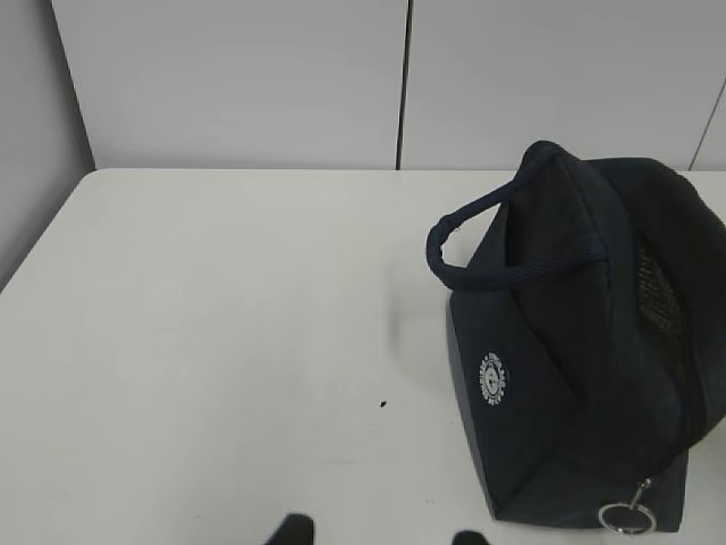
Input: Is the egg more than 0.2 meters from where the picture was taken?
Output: I don't see an egg.
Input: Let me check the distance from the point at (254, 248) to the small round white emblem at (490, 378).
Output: About 0.261 meters, straight-line.
